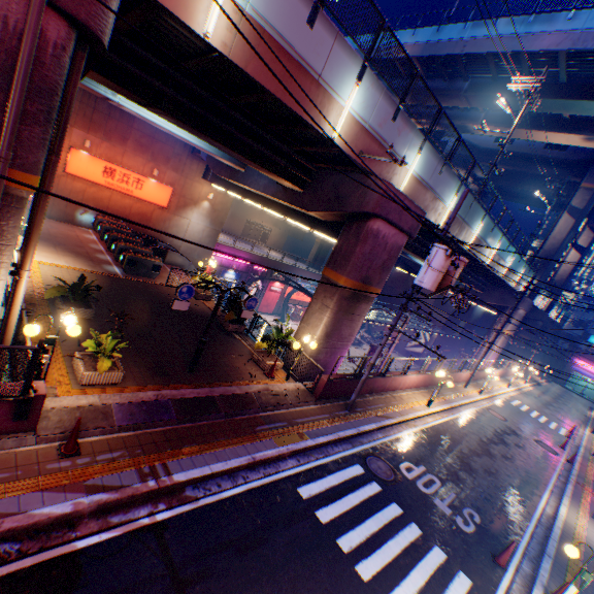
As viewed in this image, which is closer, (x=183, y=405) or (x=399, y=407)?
(x=183, y=405)

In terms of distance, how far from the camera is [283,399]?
12.6 metres

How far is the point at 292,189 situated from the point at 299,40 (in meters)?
7.56

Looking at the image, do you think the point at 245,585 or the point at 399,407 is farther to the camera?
the point at 399,407

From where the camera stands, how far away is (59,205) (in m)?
20.7

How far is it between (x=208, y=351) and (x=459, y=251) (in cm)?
1947

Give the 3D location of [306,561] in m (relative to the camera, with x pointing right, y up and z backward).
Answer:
(0.20, -5.86, -7.31)

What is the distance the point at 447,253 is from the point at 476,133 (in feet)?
110

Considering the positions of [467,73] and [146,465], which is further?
[467,73]

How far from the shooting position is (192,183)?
25510 mm

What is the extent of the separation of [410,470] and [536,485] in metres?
8.55

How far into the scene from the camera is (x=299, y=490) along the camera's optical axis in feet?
30.1

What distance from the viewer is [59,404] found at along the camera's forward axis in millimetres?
7663

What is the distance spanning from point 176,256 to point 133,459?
17.1 m

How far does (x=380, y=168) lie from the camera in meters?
13.6

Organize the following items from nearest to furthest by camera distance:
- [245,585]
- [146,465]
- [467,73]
[245,585], [146,465], [467,73]

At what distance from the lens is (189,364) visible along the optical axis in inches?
469

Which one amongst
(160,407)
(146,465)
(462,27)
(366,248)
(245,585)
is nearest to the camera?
(245,585)

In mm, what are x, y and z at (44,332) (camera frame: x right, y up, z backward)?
(-7811, -1096, -9971)

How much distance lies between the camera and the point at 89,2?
5685mm

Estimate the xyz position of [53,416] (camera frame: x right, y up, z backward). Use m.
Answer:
(-5.59, -2.72, -7.38)

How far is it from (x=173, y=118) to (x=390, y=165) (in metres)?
8.57

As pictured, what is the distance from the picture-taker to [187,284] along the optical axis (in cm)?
984
